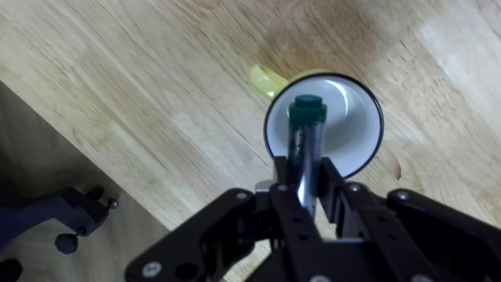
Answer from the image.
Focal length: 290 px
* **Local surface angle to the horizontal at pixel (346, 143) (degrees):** 85°
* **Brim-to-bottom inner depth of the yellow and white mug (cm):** 7.6 cm
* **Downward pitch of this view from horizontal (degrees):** 69°
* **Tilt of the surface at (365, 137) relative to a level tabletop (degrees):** 79°
